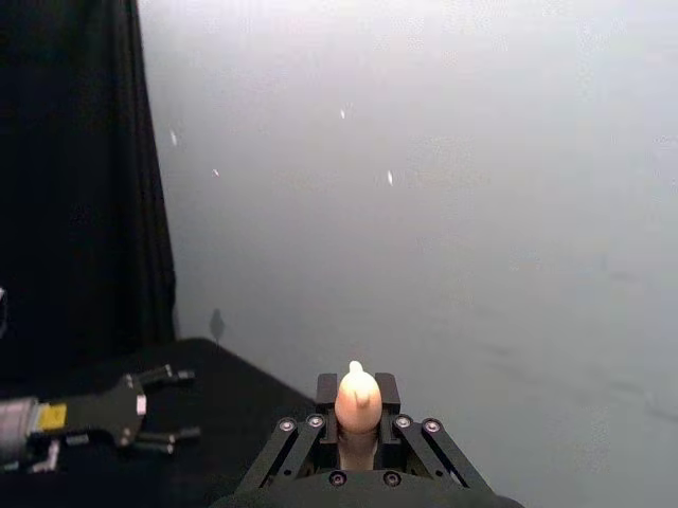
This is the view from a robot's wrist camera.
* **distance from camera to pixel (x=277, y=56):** 0.625 m
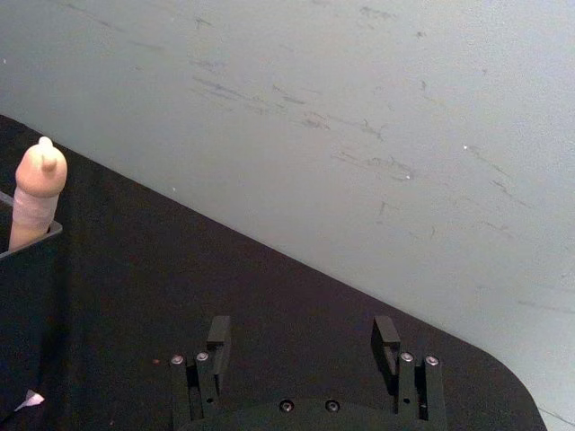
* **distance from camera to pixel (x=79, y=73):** 0.453 m
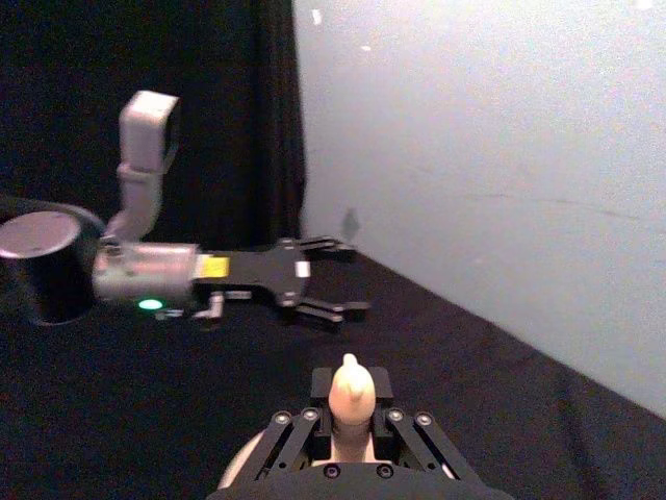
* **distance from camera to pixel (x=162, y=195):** 0.894 m
